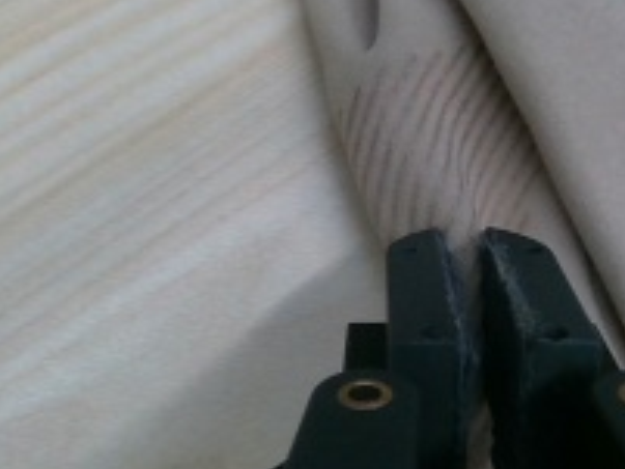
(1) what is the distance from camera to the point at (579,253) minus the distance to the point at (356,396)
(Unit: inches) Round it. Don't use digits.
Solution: one inch
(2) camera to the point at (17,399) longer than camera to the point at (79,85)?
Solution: no
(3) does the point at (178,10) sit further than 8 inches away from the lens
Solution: no
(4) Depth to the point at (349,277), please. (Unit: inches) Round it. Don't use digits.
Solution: five inches
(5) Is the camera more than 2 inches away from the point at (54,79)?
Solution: yes
